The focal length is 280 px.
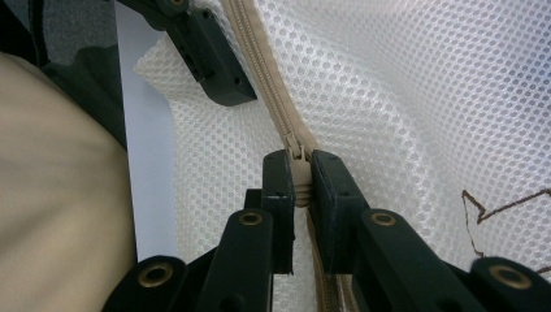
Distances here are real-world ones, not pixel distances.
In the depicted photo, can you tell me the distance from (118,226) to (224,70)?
0.452ft

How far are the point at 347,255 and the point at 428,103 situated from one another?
114mm

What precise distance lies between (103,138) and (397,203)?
21.2cm

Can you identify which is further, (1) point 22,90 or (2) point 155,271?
(1) point 22,90

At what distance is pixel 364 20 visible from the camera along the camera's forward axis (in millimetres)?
166

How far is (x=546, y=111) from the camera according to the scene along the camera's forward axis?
14.3 centimetres

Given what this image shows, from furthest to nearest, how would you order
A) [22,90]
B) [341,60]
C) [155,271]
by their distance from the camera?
[22,90]
[341,60]
[155,271]

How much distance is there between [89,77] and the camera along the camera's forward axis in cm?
24.5

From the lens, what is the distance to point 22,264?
0.531ft

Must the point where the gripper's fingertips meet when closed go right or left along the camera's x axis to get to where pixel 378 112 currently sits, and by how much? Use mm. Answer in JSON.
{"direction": "right", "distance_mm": 35}

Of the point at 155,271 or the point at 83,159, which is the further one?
the point at 83,159

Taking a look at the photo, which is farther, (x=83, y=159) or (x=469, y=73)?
(x=83, y=159)

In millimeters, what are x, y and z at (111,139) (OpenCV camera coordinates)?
(-130, -13, 222)

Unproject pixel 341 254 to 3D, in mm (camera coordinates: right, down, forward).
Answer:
(17, 26, 74)

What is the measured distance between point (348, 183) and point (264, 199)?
0.024 metres

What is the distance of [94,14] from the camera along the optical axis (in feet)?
2.903

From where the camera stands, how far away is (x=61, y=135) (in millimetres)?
200

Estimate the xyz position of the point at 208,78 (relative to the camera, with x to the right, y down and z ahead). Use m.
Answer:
(-0.032, -0.037, 0.136)

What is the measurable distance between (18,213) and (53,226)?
0.019 meters

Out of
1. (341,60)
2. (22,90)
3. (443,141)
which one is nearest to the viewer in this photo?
(341,60)

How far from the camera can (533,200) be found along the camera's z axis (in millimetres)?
136

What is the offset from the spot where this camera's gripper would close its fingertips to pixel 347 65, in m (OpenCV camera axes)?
(0.023, -0.046, 0.010)

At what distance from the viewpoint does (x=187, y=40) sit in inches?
5.19

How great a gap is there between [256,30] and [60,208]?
16.8cm

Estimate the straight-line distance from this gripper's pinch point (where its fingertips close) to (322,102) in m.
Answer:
0.032

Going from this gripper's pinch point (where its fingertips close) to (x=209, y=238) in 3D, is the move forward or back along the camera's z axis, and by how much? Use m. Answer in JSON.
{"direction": "forward", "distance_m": 0.030}

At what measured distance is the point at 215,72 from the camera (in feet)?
0.433
